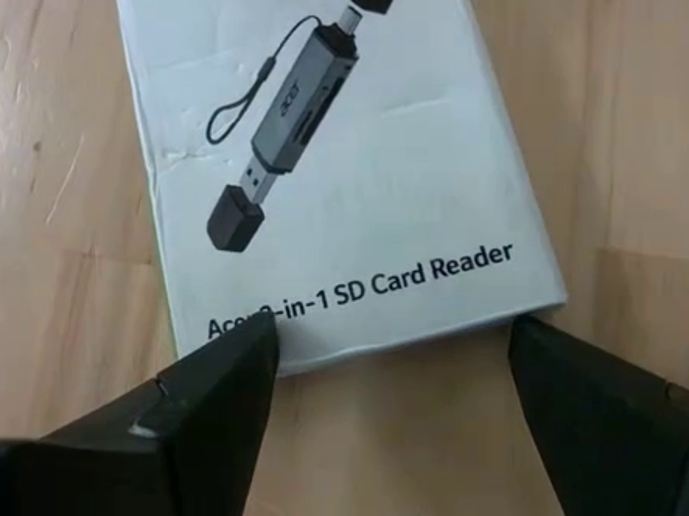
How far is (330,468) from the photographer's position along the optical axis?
10.2 cm

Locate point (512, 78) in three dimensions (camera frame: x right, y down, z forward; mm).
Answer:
(36, -38, 106)

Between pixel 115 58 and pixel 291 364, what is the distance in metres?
0.086

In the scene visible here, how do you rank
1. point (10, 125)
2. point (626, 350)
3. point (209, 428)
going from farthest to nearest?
point (10, 125) > point (626, 350) > point (209, 428)

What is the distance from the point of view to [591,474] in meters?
0.077

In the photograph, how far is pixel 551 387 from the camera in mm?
88

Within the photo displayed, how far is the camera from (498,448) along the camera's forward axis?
0.323 feet

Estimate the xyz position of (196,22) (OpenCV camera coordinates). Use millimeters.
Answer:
(-33, -53, 113)

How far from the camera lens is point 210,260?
0.105 metres

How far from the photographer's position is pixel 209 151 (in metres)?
0.109

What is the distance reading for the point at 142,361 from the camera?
0.111 meters

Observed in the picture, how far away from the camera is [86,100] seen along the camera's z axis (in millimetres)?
122

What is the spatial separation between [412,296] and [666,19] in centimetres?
8.0

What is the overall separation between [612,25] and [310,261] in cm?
8.2

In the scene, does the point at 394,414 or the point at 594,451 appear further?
the point at 394,414

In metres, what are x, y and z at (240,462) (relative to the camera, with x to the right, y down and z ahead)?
(-0.017, 0.033, 0.082)

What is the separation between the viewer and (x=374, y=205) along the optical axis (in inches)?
4.03

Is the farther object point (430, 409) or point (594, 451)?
point (430, 409)

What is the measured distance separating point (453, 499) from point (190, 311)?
0.065 m

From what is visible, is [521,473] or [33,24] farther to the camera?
[33,24]

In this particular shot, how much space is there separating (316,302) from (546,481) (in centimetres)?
5.7

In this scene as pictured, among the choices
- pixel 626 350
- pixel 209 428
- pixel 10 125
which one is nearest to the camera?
pixel 209 428

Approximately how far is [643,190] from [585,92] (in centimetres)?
2.4
